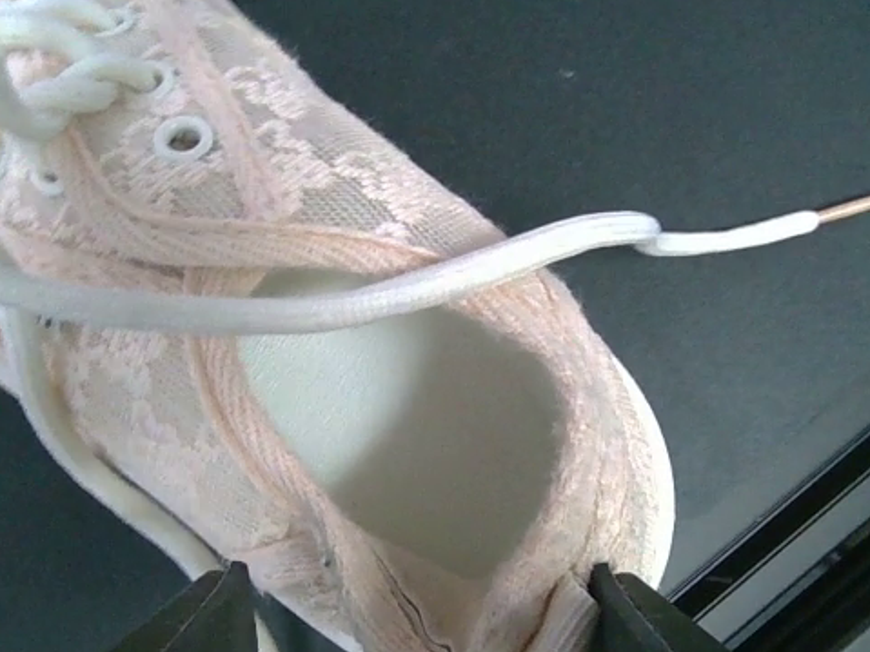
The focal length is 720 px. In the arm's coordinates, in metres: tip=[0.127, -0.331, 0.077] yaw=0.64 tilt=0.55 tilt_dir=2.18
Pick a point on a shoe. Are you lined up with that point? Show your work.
Shoe: at (104, 189)
Going straight down, the gripper lands at: (417, 605)
Error right in the picture ≈ -0.048 m
Error up in the picture ≈ 0.059 m
Picture right, in the arm's axes = (cos(yaw), sin(yaw)) = (cos(0.64), sin(0.64)) = (0.802, 0.597)
Picture up, in the arm's axes = (-sin(yaw), cos(yaw)) = (-0.597, 0.802)
Move = error right × picture right + error up × picture up = -0.048 × (0.802, 0.597) + 0.059 × (-0.597, 0.802) = (-0.074, 0.019) m
Goal = tip + move = (0.127, -0.331) + (-0.074, 0.019) = (0.053, -0.312) m
Length of the move = √((-0.074)² + 0.019²) = 0.076 m
Lined up (within 0.02 m)? 0.076 ≥ 0.02, so no
